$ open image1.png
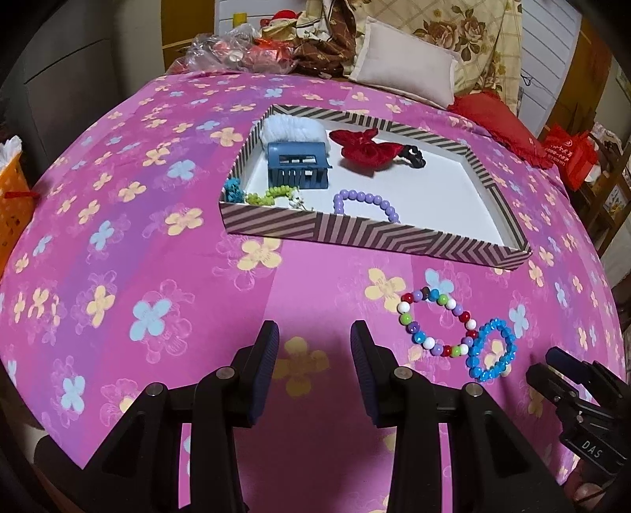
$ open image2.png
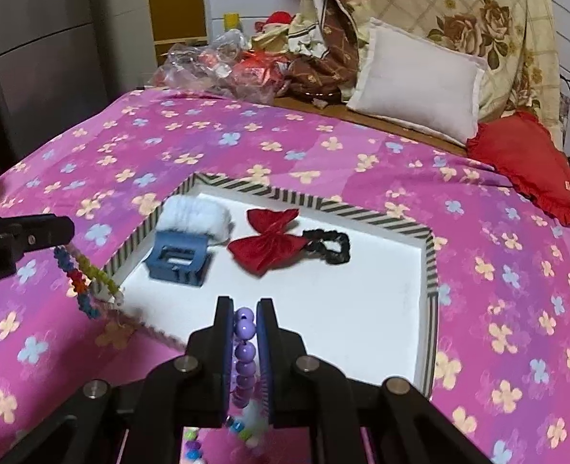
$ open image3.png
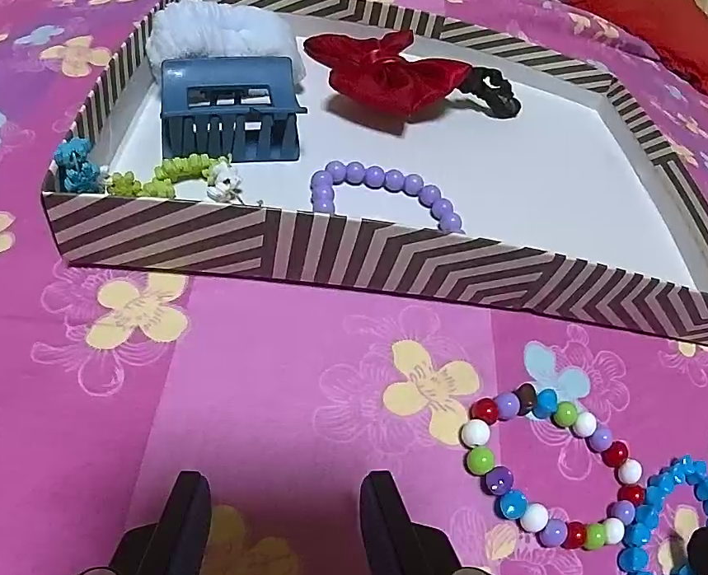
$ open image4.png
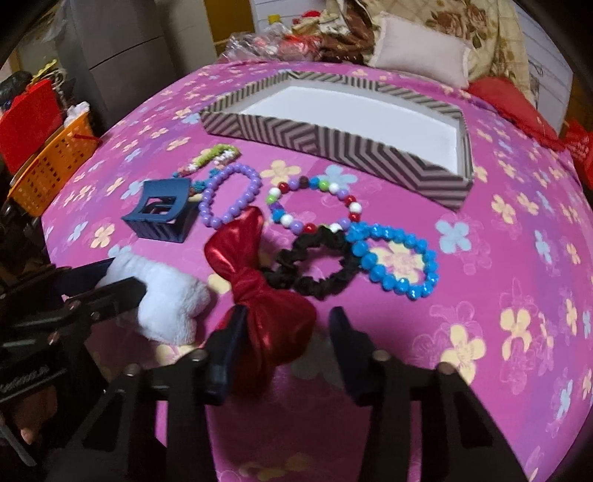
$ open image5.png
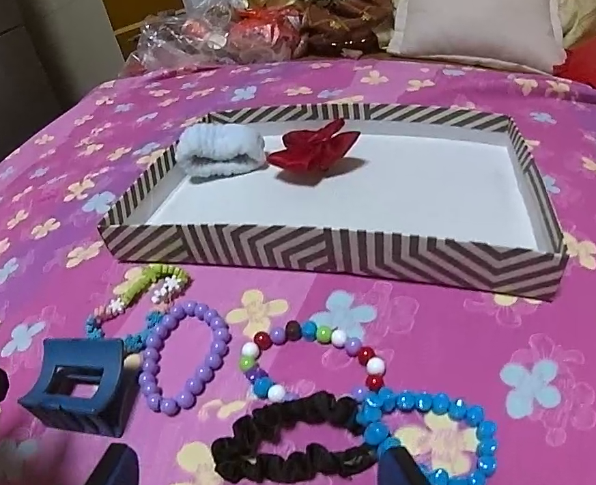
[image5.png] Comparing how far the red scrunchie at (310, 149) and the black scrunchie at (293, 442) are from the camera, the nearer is the black scrunchie.
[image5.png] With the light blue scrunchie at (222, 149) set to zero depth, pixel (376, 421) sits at -219 mm.
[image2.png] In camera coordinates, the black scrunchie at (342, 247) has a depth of 340 mm.
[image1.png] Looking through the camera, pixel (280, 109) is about 302 mm away.
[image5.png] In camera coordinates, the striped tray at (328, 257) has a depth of 262 mm.
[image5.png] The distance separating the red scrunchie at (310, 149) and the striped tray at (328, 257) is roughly 151 mm.
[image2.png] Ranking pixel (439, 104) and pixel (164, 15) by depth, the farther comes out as pixel (164, 15).
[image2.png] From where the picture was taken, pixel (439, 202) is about 443 mm away.
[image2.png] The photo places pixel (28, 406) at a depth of 164 mm.
